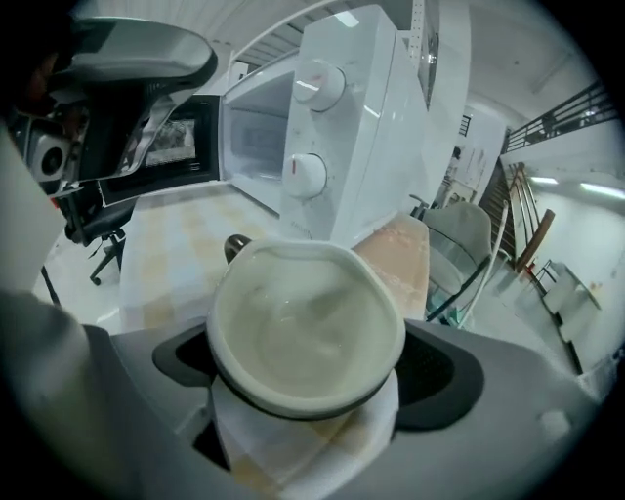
**Question:** Is pixel (321, 172) nearer to the camera than pixel (399, 257), or the other way round? Answer in a sentence.
**Answer:** Of the two, pixel (399, 257) and pixel (321, 172), the one nearest the camera is pixel (321, 172).

**Question:** In three-dimensional space, how far apart are pixel (399, 257) and pixel (321, 172) (inches)? No need to be exact. Tell me briefly.
**Answer:** Pixel (399, 257) and pixel (321, 172) sit about 8 inches from each other.

**Question:** Tell me how far into the scene pixel (228, 118) sits, measured from the camera. Report lengths in inches. No need to be exact. Tell me briefly.
**Answer:** The image puts pixel (228, 118) at a depth of 11 inches.

**Question:** How far away does pixel (203, 184) sit from the point where this was shot (inches)? No need to be exact. Tell me briefly.
**Answer:** The camera is separated from pixel (203, 184) by 14 inches.

**Question:** Could you estimate how far pixel (312, 146) is from the camera (inches)? No need to be exact. Tell me briefly.
**Answer:** Along the camera's viewing axis, pixel (312, 146) is 4 inches out.

